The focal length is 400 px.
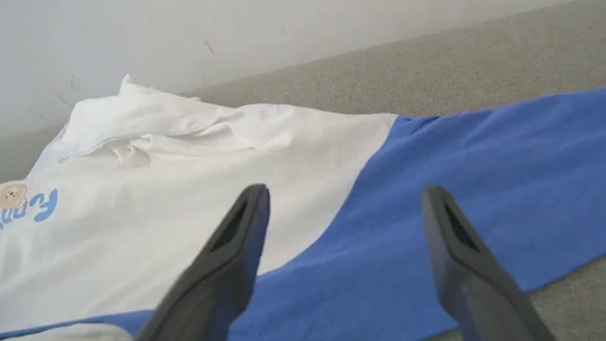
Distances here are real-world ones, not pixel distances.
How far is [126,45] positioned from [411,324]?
1.773 feet

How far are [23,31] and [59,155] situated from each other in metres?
0.349

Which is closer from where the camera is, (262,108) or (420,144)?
(420,144)

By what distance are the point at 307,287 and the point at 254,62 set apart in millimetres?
430

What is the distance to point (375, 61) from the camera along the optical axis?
1.202ft

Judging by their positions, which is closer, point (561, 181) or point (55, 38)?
point (561, 181)

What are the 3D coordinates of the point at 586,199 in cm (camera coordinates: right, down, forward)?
(13.9, 1.5, 18.4)

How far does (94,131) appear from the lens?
0.323m

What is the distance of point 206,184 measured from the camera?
0.262m

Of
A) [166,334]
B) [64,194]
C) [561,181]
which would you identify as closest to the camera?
[166,334]

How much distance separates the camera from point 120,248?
10.12 inches

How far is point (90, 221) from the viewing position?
27.3 centimetres

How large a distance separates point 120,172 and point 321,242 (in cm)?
16.9

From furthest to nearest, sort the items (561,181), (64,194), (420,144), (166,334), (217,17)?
(217,17) → (64,194) → (420,144) → (561,181) → (166,334)

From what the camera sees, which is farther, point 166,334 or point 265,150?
point 265,150

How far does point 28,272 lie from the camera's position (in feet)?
0.875

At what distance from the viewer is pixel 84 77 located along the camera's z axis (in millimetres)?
611

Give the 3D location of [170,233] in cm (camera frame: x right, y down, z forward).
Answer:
(-7.8, 3.7, 25.1)

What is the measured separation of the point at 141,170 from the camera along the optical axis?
0.980 ft

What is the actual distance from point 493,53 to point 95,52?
1.713 ft

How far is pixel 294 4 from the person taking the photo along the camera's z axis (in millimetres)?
496

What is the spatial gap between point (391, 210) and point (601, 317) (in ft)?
0.341

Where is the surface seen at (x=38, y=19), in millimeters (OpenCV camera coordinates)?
(-350, -200, 551)
